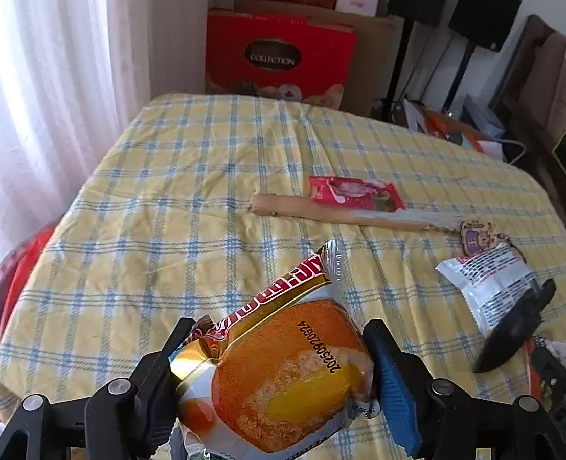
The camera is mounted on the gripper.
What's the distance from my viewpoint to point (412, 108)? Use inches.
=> Approx. 28.0 in
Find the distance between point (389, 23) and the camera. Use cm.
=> Approx. 57.3 cm
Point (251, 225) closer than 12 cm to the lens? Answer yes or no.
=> No
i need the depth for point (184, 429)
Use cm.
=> Approx. 7.6 cm
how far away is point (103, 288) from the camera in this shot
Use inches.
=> Approx. 7.8 in
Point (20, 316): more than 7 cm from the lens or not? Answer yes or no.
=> Yes
